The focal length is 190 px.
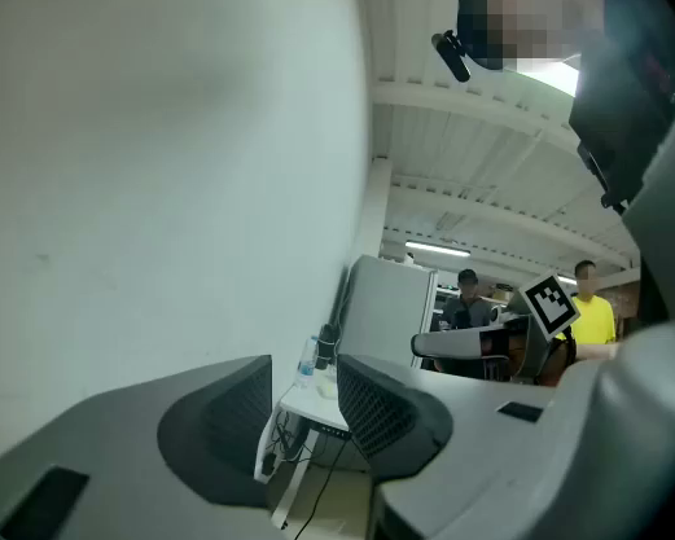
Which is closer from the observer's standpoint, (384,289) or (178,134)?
(178,134)

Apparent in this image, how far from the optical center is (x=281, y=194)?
1.336 ft

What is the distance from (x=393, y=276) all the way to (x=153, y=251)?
126.6 centimetres

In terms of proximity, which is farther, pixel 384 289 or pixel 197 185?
pixel 384 289

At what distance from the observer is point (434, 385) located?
0.246ft

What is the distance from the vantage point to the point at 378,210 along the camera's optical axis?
2012mm

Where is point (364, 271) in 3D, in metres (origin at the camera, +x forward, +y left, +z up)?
(1.274, -0.176, -0.009)

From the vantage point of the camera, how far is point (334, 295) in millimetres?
1269

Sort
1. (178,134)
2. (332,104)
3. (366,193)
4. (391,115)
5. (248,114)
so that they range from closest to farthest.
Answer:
(178,134) < (248,114) < (332,104) < (391,115) < (366,193)

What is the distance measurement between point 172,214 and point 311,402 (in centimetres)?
75.0

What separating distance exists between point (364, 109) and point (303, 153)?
1145 mm

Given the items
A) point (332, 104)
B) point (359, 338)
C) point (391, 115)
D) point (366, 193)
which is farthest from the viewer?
point (366, 193)

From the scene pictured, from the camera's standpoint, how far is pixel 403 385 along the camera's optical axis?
7.7 cm

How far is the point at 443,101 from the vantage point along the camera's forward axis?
117.4 centimetres

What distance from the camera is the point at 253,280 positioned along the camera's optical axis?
0.367 m

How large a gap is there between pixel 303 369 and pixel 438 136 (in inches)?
91.27

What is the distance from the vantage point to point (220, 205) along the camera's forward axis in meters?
0.239

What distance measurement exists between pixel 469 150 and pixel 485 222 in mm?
1630

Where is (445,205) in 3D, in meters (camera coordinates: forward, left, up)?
(2.519, -1.506, 0.869)

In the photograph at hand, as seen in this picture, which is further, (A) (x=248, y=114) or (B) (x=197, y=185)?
(A) (x=248, y=114)

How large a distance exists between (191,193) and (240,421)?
238mm

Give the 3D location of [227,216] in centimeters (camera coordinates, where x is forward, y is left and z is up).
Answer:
(25.9, 16.5, 8.0)

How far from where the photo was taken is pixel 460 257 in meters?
3.847
